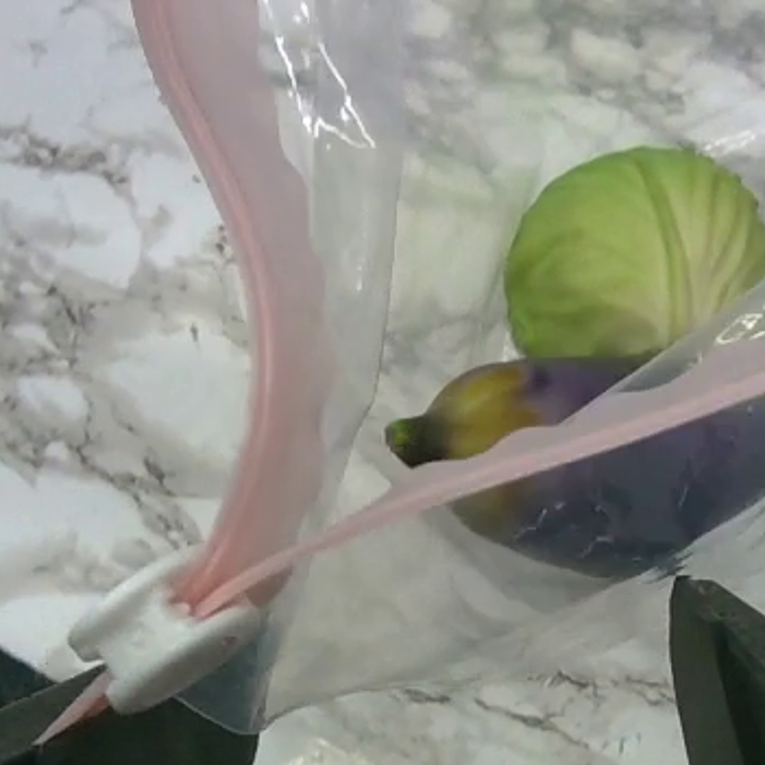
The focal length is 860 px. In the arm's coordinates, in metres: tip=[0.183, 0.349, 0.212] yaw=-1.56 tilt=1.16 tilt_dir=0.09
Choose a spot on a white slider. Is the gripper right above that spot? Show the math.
White slider: at (164, 637)
Going straight down, the gripper lands at: (587, 681)
Error right in the image ≈ -0.025 m
Error up in the image ≈ -0.011 m (measured parallel to the ground, though from here the point appears above the landing spot)
Image right, in the arm's axes = (cos(yaw), sin(yaw)) = (cos(-1.56), sin(-1.56)) = (0.011, -1.000)
Image up, in the arm's axes = (-sin(yaw), cos(yaw)) = (1.000, 0.011)
Move = error right × image right + error up × image up = -0.025 × (0.011, -1.000) + (-0.011) × (1.000, 0.011) = (-0.011, 0.025) m
New position = tip + move = (0.183, 0.349) + (-0.011, 0.025) = (0.172, 0.374) m
Length of the move = √((-0.011)² + 0.025²) = 0.027 m
Lined up (within 0.02 m)? 0.027 ≥ 0.02, so no
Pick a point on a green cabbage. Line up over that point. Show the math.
Green cabbage: at (639, 249)
Going straight down, the gripper lands at: (587, 681)
Error right in the image ≈ 0.031 m
Error up in the image ≈ 0.134 m
Image right, in the arm's axes = (cos(yaw), sin(yaw)) = (cos(-1.56), sin(-1.56)) = (0.011, -1.000)
Image up, in the arm's axes = (-sin(yaw), cos(yaw)) = (1.000, 0.011)
Move = error right × image right + error up × image up = 0.031 × (0.011, -1.000) + 0.134 × (1.000, 0.011) = (0.134, -0.030) m
New position = tip + move = (0.183, 0.349) + (0.134, -0.030) = (0.317, 0.319) m
Length of the move = √(0.134² + (-0.030)²) = 0.137 m
Lined up before the move (within 0.02 m)? 0.137 ≥ 0.02, so no
